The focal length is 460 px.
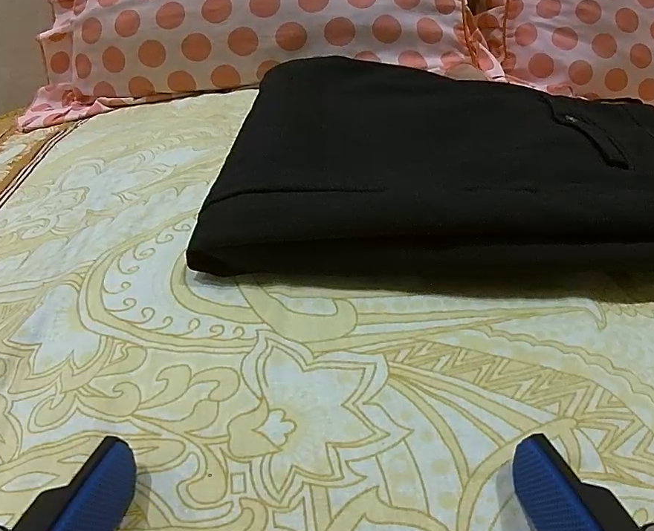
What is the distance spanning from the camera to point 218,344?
0.140 meters

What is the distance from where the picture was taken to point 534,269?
0.535 ft

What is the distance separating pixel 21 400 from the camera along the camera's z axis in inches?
4.68

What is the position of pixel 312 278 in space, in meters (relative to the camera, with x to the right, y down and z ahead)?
(-0.005, 0.005, 0.168)

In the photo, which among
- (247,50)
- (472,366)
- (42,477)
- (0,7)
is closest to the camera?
(42,477)

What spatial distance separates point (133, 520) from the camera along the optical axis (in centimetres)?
9.2

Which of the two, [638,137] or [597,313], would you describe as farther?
[638,137]

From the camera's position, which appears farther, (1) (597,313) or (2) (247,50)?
(2) (247,50)

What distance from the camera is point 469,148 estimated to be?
21.9 centimetres

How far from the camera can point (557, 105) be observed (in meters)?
0.289

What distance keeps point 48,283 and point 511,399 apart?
0.182 m

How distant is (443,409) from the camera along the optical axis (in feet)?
0.395

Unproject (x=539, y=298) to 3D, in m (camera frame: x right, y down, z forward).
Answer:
(0.081, 0.011, 0.160)

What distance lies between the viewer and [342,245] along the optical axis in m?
0.162

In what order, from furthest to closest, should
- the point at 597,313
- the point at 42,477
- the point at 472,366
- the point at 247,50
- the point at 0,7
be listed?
the point at 0,7
the point at 247,50
the point at 597,313
the point at 472,366
the point at 42,477

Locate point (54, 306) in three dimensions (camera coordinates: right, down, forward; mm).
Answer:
(-106, 13, 156)

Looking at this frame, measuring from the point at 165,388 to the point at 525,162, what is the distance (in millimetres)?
192

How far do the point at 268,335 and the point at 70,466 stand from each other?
0.241 feet

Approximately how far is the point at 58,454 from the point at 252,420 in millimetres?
58

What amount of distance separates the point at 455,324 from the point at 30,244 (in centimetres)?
20.1

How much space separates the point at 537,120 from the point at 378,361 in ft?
0.701

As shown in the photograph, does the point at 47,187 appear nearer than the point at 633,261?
No

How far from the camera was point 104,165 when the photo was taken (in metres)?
0.273
